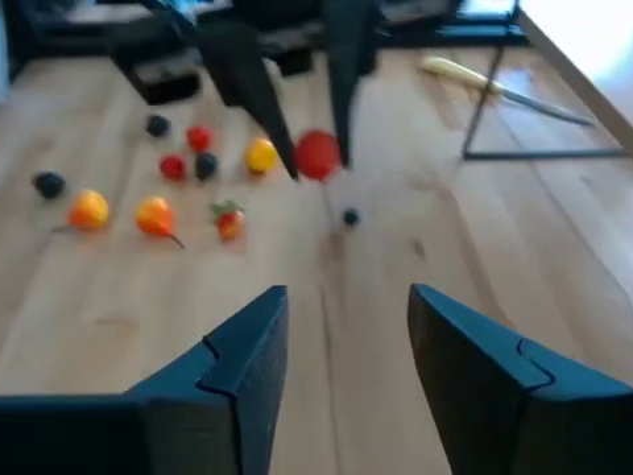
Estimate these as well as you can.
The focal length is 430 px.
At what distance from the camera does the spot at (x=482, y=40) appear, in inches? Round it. 24 inches
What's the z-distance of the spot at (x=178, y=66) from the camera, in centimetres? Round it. 23 centimetres
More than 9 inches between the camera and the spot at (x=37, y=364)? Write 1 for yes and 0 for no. 1
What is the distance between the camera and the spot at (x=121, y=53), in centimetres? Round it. 21 centimetres
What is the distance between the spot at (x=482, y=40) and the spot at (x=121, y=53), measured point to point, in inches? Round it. 22 inches
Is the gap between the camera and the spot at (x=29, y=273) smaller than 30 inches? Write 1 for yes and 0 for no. 1
